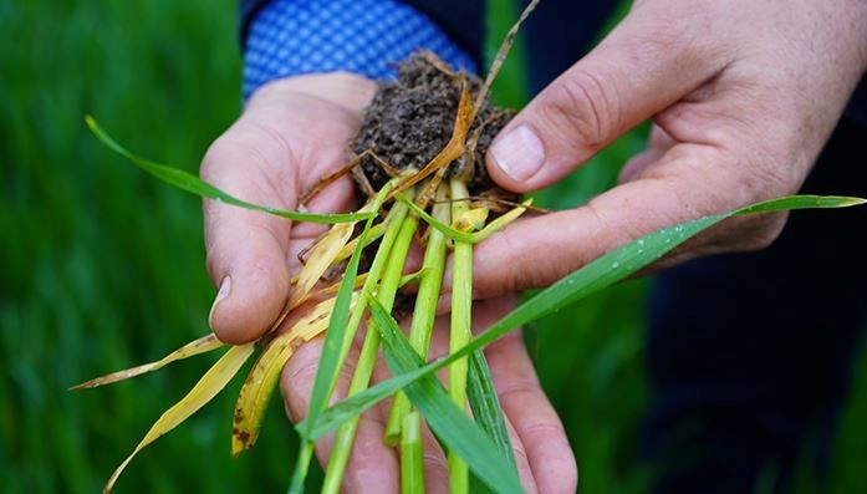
Operator: Jaw opening for the clump of soil seen at (423, 121)?
Robot: about 4.6 cm
Operator: need width of the green stem seen at (424, 309)
Robot: about 0.5 cm
Operator: The length of the green leaf seen at (569, 295) is what?
Robot: about 14.5 cm
Operator: What's the depth of the clump of soil seen at (423, 121) in this frame?
Robot: about 45.9 cm
